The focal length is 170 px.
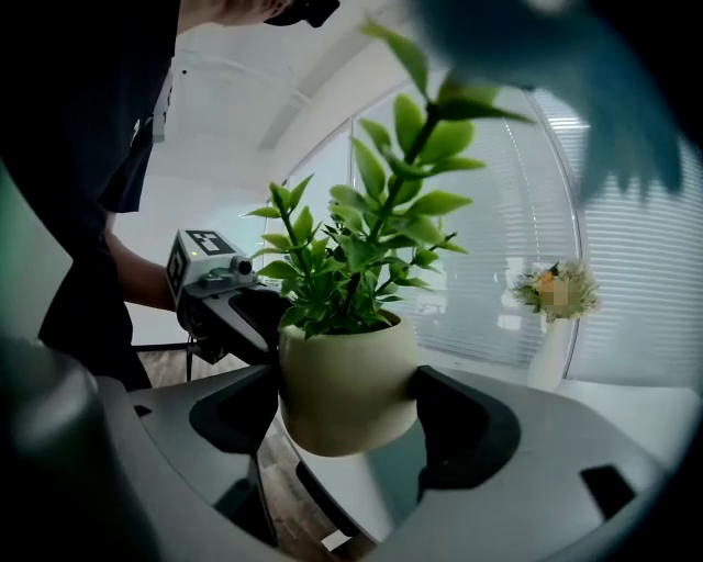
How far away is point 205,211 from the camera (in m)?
1.780

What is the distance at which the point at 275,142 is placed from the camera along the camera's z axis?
4.803ft

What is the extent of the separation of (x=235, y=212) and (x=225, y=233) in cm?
34.3

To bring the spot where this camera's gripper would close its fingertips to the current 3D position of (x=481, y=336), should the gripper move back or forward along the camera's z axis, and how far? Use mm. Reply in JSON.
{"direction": "forward", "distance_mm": 418}

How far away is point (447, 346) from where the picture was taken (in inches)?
24.30

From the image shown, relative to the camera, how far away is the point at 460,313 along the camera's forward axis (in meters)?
0.588

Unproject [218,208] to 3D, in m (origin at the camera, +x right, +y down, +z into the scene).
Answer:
(-1.896, -1.078, 1.881)

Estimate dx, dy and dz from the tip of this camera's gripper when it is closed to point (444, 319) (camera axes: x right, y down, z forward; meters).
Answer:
(0.397, 0.100, 0.528)

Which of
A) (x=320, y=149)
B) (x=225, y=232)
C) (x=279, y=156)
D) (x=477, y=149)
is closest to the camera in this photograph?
(x=477, y=149)

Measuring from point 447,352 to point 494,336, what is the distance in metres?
0.195

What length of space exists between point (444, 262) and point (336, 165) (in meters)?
1.082

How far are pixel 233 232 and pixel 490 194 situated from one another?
9.254 ft

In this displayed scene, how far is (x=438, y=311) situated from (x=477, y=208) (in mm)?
449

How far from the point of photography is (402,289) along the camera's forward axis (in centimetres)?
77.6

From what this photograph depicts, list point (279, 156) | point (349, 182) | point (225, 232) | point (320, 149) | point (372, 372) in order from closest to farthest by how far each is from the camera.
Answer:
point (372, 372)
point (349, 182)
point (320, 149)
point (279, 156)
point (225, 232)

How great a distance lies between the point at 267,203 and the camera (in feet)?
7.756

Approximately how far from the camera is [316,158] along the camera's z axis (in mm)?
1330

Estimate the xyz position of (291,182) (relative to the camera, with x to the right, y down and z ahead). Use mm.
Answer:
(-693, -1177, 1709)

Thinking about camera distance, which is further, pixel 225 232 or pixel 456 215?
pixel 225 232

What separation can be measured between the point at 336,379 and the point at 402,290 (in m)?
0.746

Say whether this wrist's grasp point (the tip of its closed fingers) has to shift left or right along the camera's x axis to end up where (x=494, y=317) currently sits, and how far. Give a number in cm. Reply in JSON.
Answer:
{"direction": "right", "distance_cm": 53.6}

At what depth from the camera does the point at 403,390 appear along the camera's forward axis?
0.271ft

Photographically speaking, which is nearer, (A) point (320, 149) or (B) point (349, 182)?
(B) point (349, 182)

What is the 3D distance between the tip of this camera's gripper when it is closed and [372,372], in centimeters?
3.7

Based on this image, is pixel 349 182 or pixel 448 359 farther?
pixel 349 182

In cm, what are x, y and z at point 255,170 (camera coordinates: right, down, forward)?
(-130.0, -153.7, 182.4)

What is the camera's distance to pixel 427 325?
68.5cm
